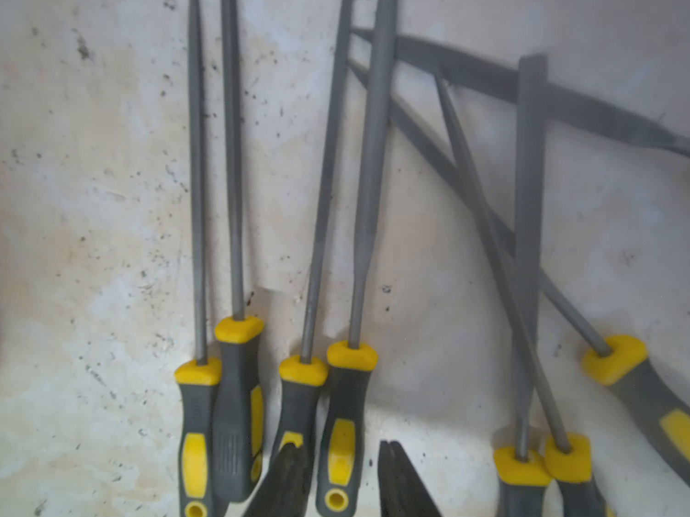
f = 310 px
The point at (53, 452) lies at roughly 13.1 cm from the camera.
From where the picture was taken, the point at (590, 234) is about 9.6 cm away.
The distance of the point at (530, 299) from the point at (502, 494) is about 6.5 cm.
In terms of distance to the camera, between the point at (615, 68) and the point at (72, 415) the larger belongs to the point at (72, 415).
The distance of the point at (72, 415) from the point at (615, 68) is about 22.4 cm.
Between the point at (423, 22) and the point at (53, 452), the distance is 21.0 cm.
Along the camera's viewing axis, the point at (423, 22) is 9.2 cm out.
